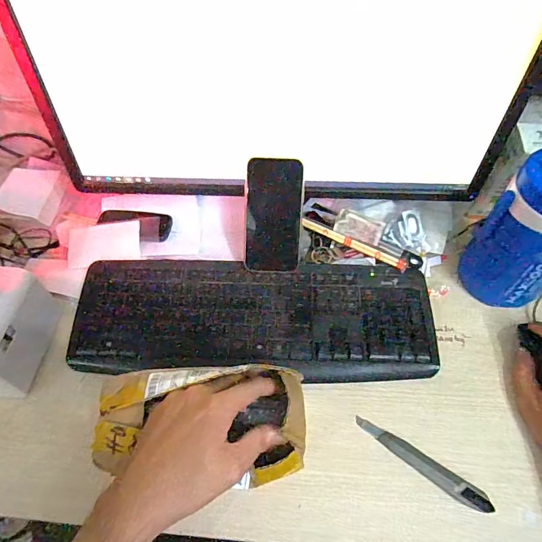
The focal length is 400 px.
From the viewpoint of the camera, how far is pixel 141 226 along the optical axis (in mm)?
583

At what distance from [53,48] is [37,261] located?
0.946 ft

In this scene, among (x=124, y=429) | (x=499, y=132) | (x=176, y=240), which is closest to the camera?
(x=124, y=429)

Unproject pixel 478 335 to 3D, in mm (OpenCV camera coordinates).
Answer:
(271, 84, 529)

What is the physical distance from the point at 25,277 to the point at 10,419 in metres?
0.170

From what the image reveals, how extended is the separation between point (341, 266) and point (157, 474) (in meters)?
0.339

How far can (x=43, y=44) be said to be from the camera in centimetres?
41.6

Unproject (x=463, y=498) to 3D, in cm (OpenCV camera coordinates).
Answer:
(19.7, 23.3, 41.6)

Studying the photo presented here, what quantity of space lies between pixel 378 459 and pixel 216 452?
209 millimetres

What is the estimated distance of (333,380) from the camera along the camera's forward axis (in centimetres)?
47.6

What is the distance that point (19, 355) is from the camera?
1.579 feet

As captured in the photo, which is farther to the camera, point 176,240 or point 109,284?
point 176,240

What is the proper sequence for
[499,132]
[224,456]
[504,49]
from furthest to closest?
[499,132] > [504,49] > [224,456]

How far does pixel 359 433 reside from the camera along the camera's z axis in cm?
46.2

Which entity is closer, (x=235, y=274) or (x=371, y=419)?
(x=371, y=419)

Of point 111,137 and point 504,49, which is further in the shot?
point 111,137

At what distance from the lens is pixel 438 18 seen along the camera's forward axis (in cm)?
45.3

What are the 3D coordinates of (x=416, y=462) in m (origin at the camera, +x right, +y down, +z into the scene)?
(0.157, 0.208, 0.441)

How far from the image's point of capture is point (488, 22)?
1.389 feet

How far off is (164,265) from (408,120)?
370 millimetres

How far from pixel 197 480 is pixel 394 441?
240 millimetres

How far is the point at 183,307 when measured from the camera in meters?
0.517

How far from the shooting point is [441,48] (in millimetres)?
470
